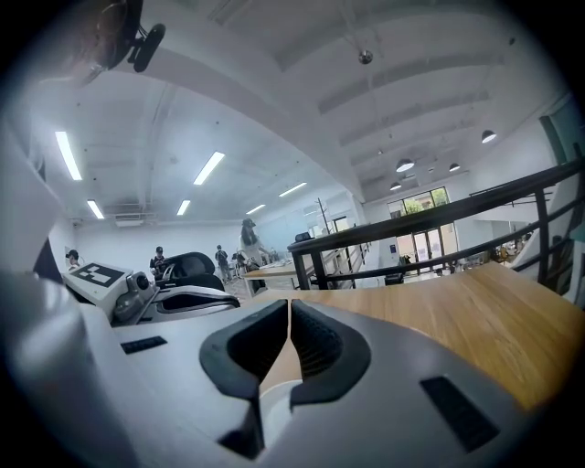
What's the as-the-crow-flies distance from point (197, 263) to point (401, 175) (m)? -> 7.46 m.
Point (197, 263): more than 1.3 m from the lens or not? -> No.
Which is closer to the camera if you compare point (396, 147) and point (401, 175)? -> Point (396, 147).
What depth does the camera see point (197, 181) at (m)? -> 2.63 m.
